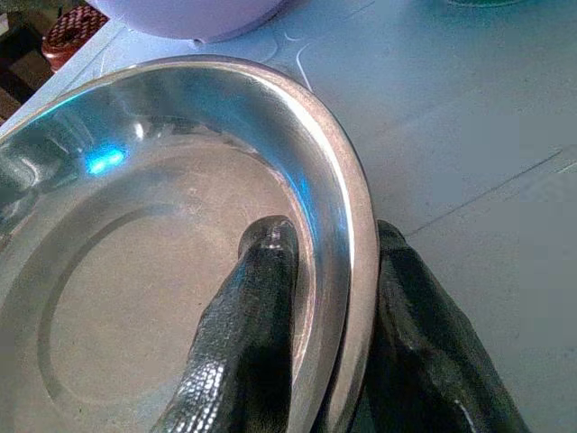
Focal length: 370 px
Point (191,138) is how far from the camera? A rough figure will do.
Its depth is about 150 mm.
What is the depth value of point (509,300)? A rough figure will do.
I'd say 87 mm.
Between point (191,138) and point (171,356), what's the distance? A rough figure will do.
Roughly 84 mm in a straight line.
Tell me the distance between point (213,327) and point (457,188). A rough figure will do.
They're about 80 mm apart.
Could you tell me how far apart point (254,87) and point (499,161) really are? A rough figure will do.
About 78 mm.
How far is point (457,188) from where the picture was taken? A rough figure will do.
Close to 106 mm.
Give the depth of point (171,356) relative to the camera. A rough figure will do.
About 111 mm.
